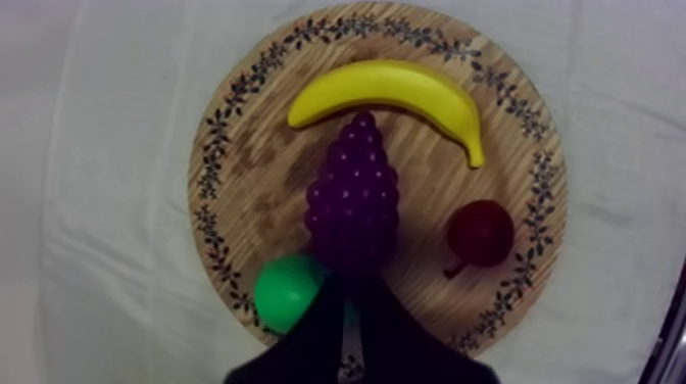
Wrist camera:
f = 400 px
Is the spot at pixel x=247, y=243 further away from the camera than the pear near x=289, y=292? Yes.
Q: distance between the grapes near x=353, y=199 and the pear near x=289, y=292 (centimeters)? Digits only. 8.1
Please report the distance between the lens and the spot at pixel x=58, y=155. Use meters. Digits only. 0.407
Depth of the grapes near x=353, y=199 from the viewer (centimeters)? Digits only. 27.3
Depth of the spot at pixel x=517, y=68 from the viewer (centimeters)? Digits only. 27.8
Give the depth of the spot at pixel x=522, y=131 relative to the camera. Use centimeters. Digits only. 28.3
